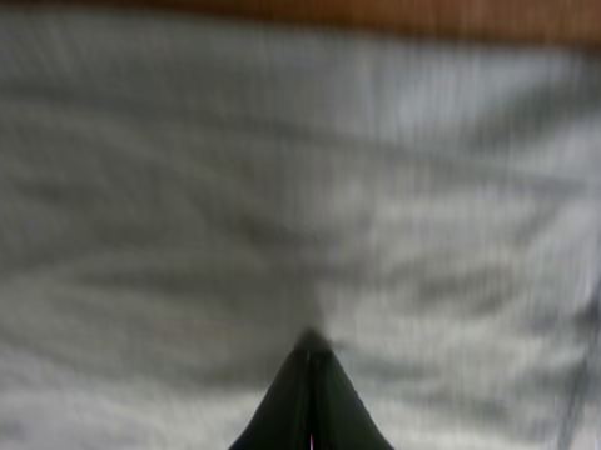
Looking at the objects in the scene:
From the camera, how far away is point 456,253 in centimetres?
8.1

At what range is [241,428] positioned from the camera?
10.6cm

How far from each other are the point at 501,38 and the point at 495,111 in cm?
1.2

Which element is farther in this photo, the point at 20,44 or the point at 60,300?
the point at 60,300

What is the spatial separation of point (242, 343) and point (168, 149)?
4.7 cm

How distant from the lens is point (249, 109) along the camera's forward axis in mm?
75

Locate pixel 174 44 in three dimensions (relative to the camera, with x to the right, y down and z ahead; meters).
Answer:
(-0.022, -0.032, 0.072)

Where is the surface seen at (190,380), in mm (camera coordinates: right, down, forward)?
(-27, 39, 102)

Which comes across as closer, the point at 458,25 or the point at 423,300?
the point at 458,25

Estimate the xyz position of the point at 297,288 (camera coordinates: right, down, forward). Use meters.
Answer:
(-0.001, 0.014, 0.088)

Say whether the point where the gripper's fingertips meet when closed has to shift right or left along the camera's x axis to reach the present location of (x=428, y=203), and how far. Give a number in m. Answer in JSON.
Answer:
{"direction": "right", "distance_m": 0.023}

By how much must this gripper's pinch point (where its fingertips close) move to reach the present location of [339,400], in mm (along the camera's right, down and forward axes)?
(4, -5, -28)

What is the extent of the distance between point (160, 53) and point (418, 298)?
0.228 ft

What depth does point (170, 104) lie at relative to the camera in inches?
3.01

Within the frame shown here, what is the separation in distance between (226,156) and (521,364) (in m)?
0.078

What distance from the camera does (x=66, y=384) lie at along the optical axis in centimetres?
10.7

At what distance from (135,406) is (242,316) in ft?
0.140

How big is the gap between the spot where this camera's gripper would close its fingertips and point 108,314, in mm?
49

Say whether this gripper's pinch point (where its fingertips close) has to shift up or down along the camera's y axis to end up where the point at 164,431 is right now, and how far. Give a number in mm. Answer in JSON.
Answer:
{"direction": "down", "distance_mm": 21}

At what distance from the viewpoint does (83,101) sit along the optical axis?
3.07 inches

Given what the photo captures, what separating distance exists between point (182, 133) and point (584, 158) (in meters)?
0.074

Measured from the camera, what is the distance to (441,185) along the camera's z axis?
7.6 cm

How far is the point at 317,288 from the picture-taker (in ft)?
0.288

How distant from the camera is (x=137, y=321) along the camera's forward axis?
9.6cm
